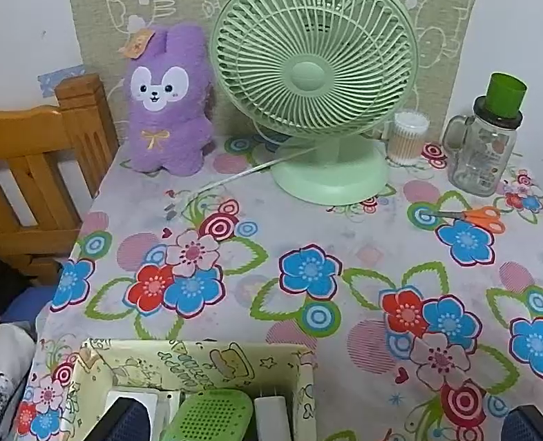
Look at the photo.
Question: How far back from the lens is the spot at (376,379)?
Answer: ~39.7 centimetres

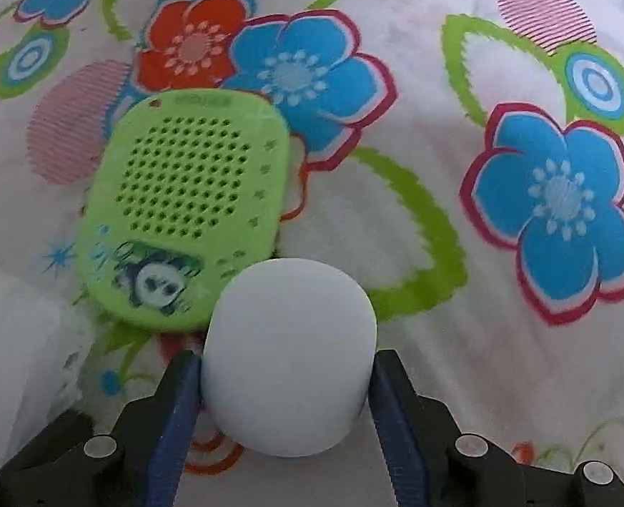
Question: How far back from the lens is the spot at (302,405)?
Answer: ~10.8 centimetres

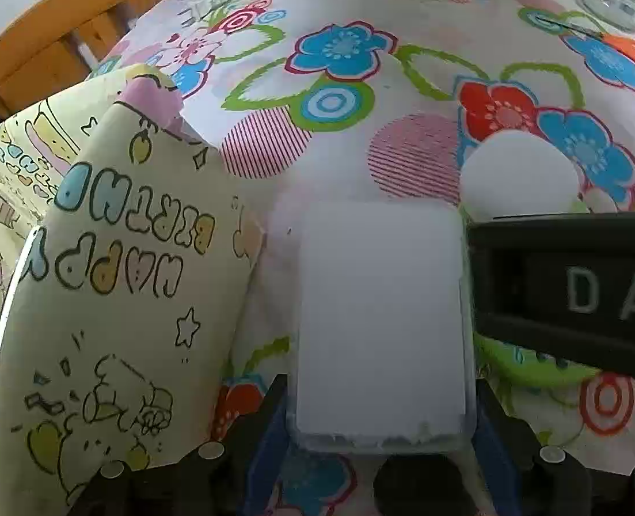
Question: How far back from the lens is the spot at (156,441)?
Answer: ~9.0 centimetres

